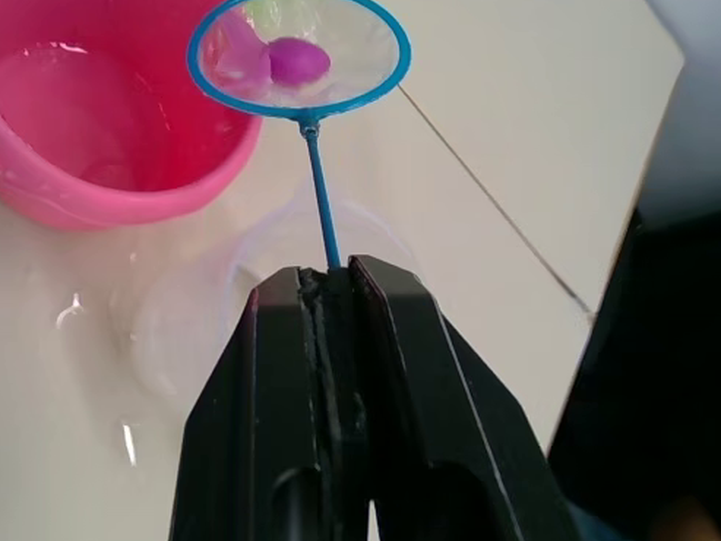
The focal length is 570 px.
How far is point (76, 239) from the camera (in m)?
0.270
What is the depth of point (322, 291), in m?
0.083
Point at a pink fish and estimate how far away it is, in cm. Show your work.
Position in the image: (296, 60)
Edges: (206, 41), (305, 83)
Size in pixels = sqrt((305 - 206)^2 + (83 - 41)^2) = 108 px
Real size: about 3.9 cm
Depth = focal length * real size / size in pixels = 570 * 3.9 / 108 = 20.6 cm
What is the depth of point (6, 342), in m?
0.249
